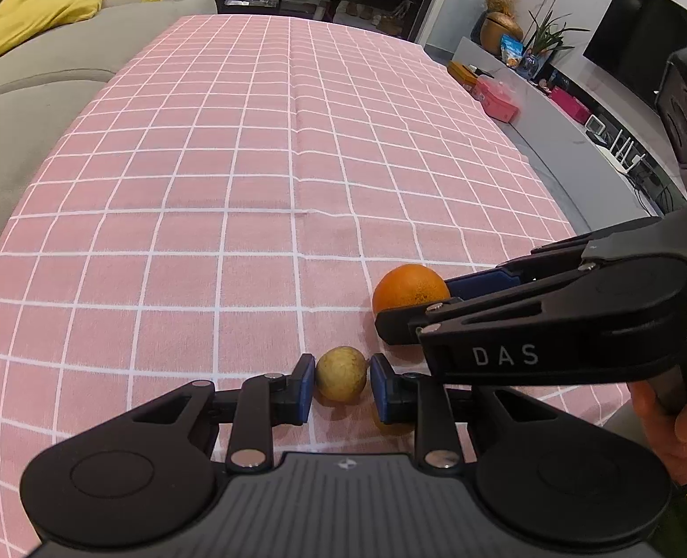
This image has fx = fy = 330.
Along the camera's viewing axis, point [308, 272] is 209mm out.
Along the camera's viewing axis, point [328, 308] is 198mm out.
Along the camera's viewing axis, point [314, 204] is 246mm out.
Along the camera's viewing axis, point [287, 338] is 180mm out.
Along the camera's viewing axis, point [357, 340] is 190mm out.
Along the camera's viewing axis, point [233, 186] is 236mm out.
